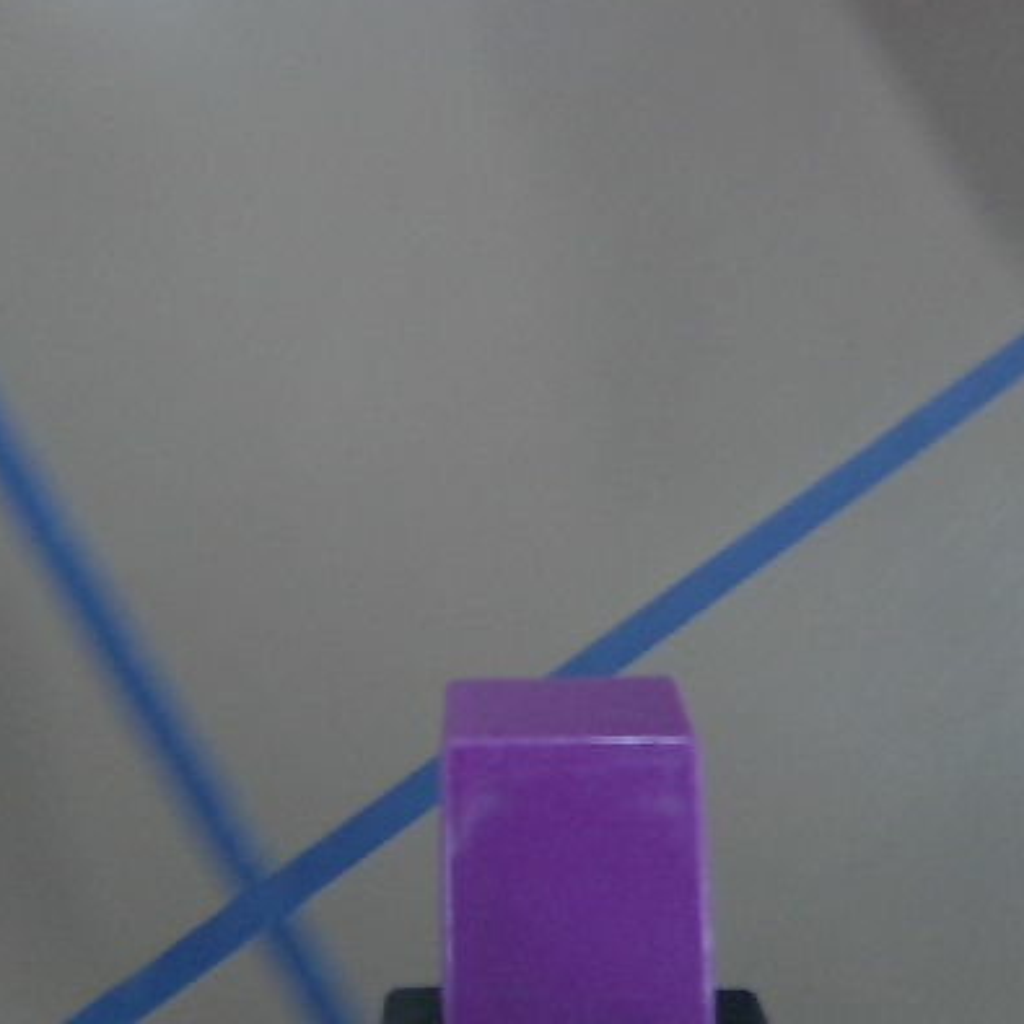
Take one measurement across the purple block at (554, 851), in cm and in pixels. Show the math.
Actual size ~ 2.8 cm
Opposite edges: (442, 851), (703, 851)
Size in pixels = 703 - 442 = 261 px
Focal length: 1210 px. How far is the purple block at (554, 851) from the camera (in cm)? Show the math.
Depth = focal length * actual size / size in pixels = 1210 * 2.8 / 261 = 13.0 cm
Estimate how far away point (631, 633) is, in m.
0.306
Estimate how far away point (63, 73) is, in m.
0.295
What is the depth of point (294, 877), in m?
0.285
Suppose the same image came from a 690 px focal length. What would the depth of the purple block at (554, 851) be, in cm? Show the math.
Depth = focal length * actual size / size in pixels = 690 * 2.8 / 261 = 7.4 cm
